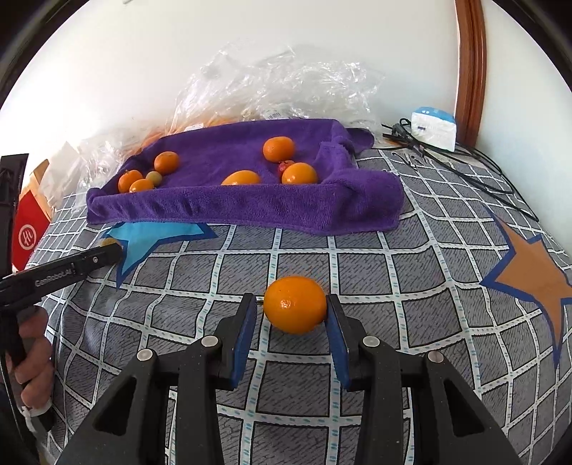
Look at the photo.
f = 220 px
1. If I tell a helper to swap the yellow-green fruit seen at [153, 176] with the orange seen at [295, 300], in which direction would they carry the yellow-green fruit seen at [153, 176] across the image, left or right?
Right
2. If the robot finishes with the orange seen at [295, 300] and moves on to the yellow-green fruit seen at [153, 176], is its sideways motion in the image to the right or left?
Left
